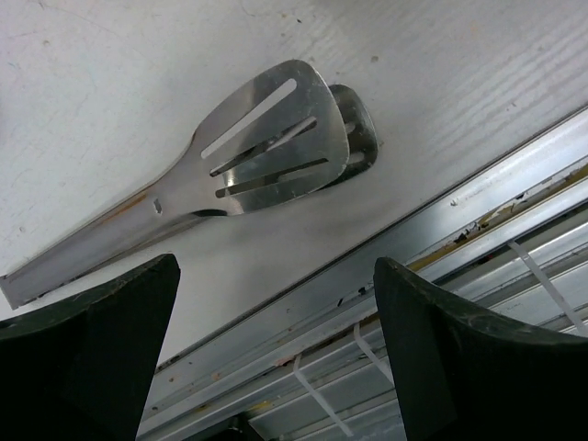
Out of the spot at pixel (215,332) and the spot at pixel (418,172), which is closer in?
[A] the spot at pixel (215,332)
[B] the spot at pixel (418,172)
[B] the spot at pixel (418,172)
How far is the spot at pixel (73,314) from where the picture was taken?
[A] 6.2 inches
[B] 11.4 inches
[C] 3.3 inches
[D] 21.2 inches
[C] 3.3 inches
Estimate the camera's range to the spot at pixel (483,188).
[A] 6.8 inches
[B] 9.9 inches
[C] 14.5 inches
[A] 6.8 inches
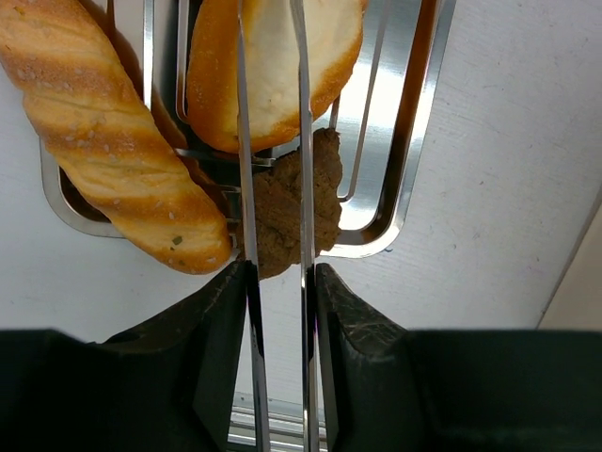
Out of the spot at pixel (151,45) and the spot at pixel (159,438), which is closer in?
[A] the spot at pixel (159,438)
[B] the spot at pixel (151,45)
[A] the spot at pixel (159,438)
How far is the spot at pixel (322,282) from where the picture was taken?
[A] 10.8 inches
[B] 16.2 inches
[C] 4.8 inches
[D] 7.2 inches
[C] 4.8 inches
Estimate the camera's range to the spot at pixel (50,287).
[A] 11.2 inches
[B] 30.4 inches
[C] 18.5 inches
[A] 11.2 inches
